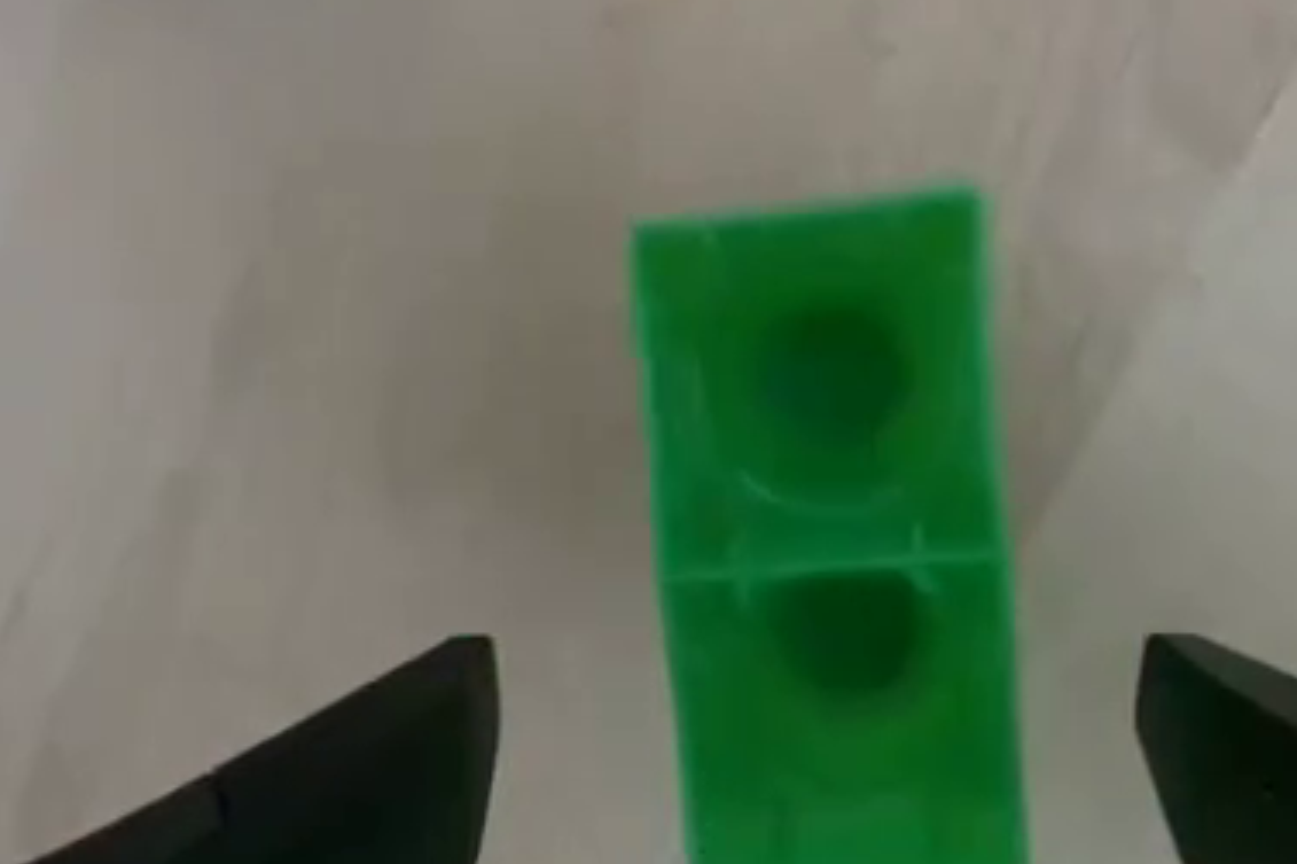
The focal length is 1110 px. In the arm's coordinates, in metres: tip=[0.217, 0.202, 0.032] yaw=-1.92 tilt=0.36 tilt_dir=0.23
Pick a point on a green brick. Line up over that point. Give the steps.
Green brick: at (834, 538)
Going straight down, the gripper lands at: (817, 677)
Gap right in the picture ~ 0.001 m
Gap up in the picture ~ 0.014 m
Picture right, in the arm's axes = (cos(yaw), sin(yaw)) = (cos(-1.92), sin(-1.92)) = (-0.342, -0.940)
Picture up, in the arm's axes = (-sin(yaw), cos(yaw)) = (0.940, -0.342)
Move = gap right * picture right + gap up * picture up = 0.001 * (-0.342, -0.940) + 0.014 * (0.940, -0.342) = (0.013, -0.006) m
Goal = tip + move = (0.217, 0.202) + (0.013, -0.006) = (0.230, 0.196) m
Distance to move = sqrt(0.013**2 + (-0.006)**2) = 0.014 m
Already lined up (within 0.02 m)? 0.014 < 0.02, so yes
